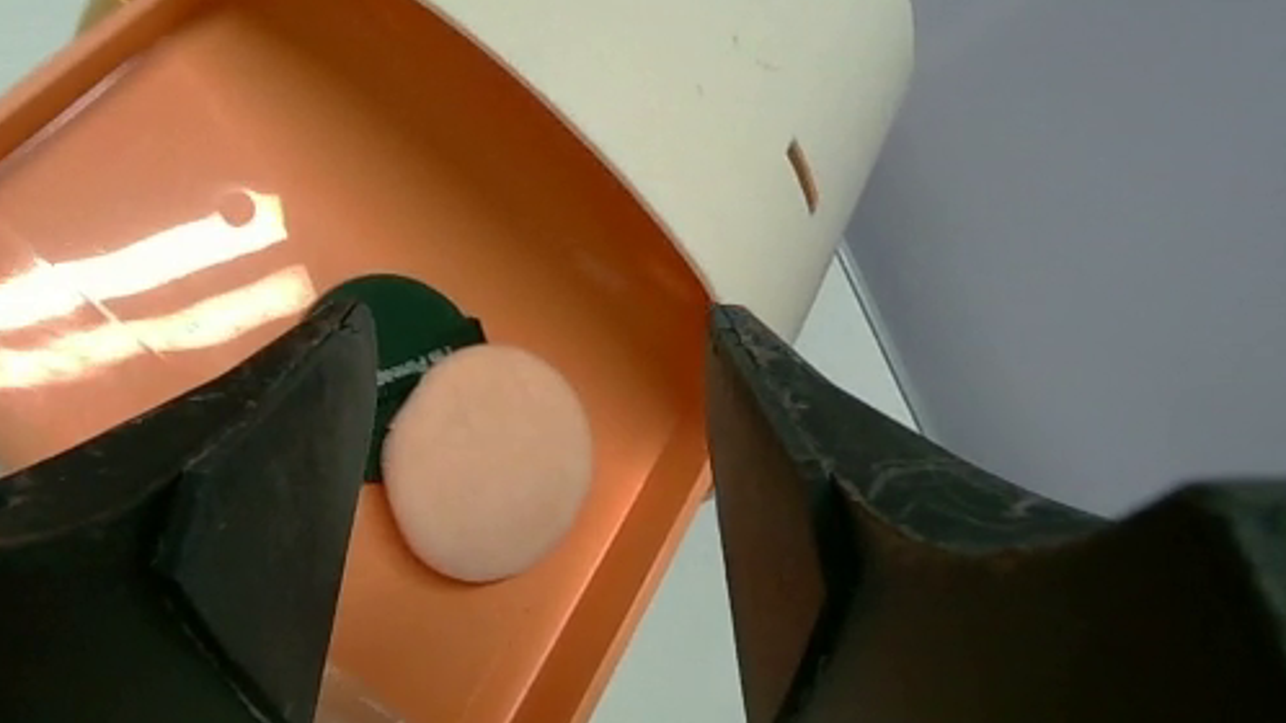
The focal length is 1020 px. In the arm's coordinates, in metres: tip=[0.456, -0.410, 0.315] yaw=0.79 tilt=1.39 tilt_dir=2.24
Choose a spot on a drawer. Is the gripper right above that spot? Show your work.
Drawer: pixel (347, 138)
Going straight down, the gripper lands at: (126, 561)
Offset right in the image ≈ 0.003 m
Offset up in the image ≈ 0.088 m
Image right, in the arm's axes = (cos(yaw), sin(yaw)) = (cos(0.79), sin(0.79)) = (0.704, 0.710)
Image up, in the arm's axes = (-sin(yaw), cos(yaw)) = (-0.710, 0.704)
Move = offset right × image right + offset up × image up = 0.003 × (0.704, 0.710) + 0.088 × (-0.710, 0.704) = (-0.060, 0.064) m
Target = tip + move = (0.456, -0.410) + (-0.060, 0.064) = (0.396, -0.346) m
Length of the move = √((-0.060)² + 0.064²) = 0.088 m
Lined up (within 0.02 m)? 0.088 ≥ 0.02, so no
